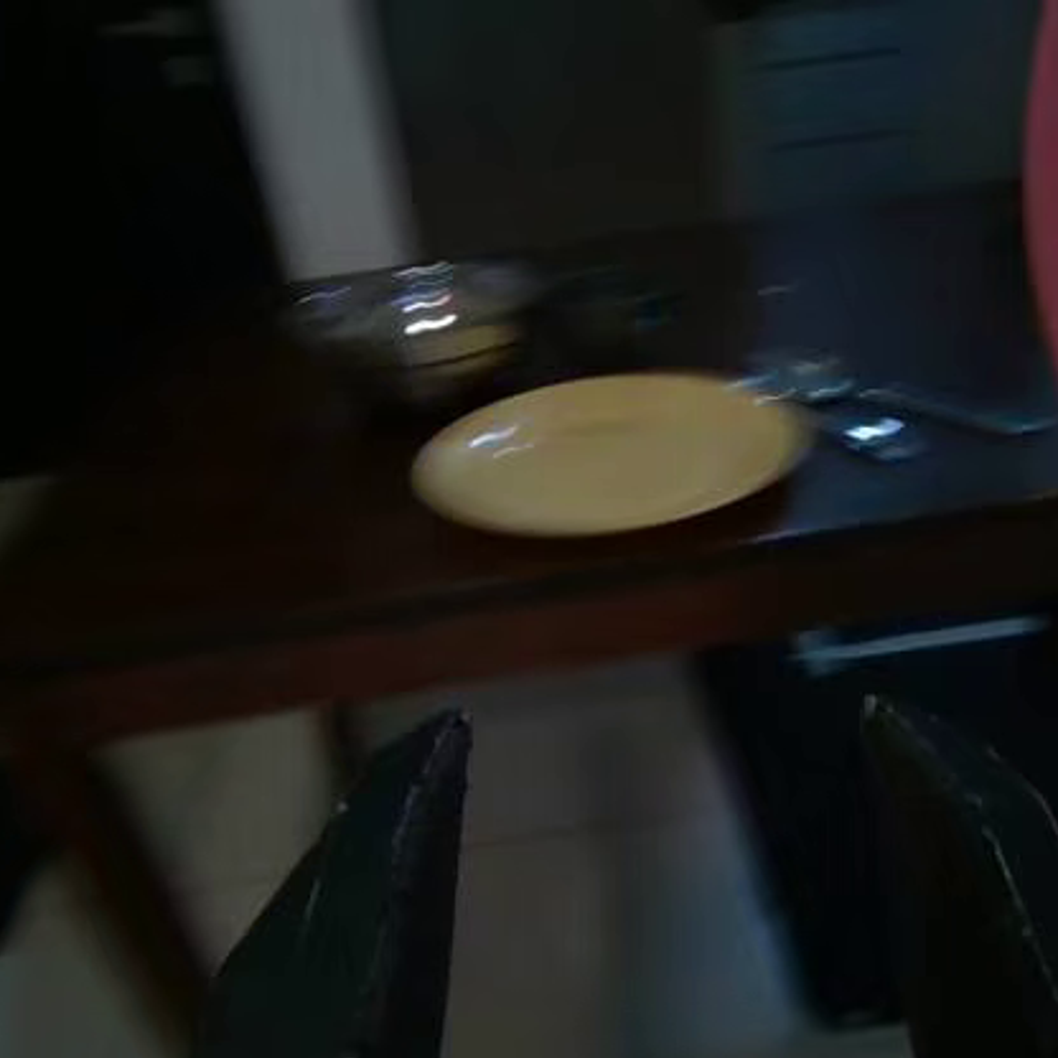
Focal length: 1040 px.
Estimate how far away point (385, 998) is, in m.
0.071
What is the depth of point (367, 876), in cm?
8.0
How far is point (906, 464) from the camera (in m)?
0.538
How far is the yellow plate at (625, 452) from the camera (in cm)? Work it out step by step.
Real size ≈ 21.3 cm
Opposite edges: (412, 479), (803, 430)
Size in pixels = √((803 - 412)² + (479 - 430)²) = 394 px
Distance from the camera = focal length · real size / size in pixels = 1040 · 21.3 / 394 = 56.2 cm
